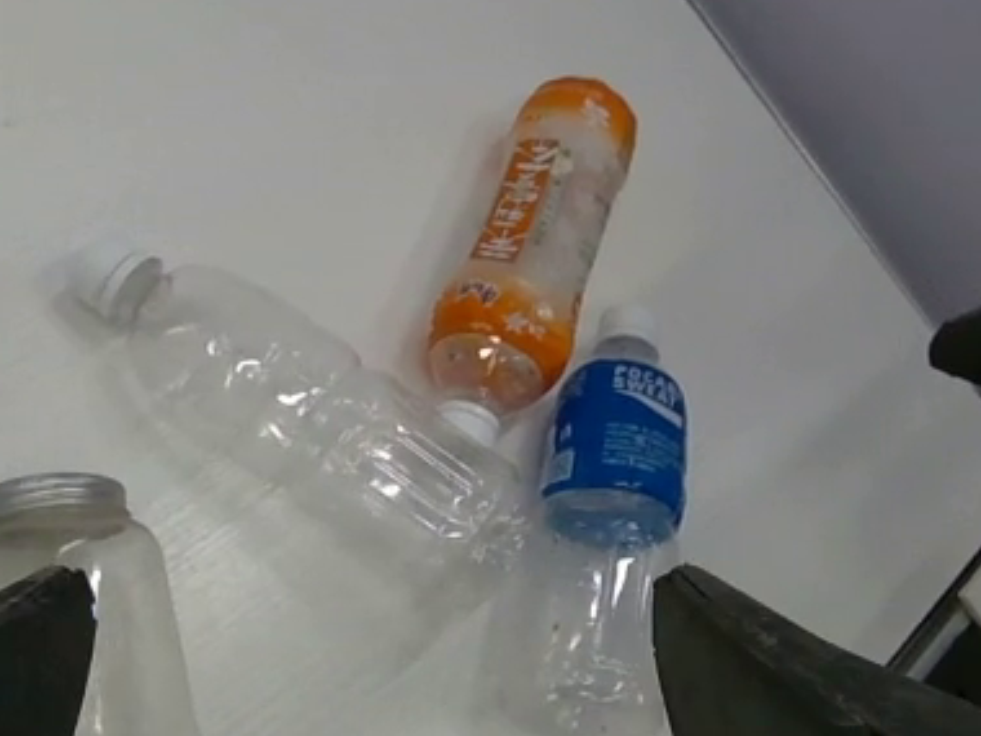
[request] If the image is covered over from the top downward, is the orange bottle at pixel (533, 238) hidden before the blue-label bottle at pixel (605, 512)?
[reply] Yes
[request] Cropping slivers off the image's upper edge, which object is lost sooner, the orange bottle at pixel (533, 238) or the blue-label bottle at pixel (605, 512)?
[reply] The orange bottle
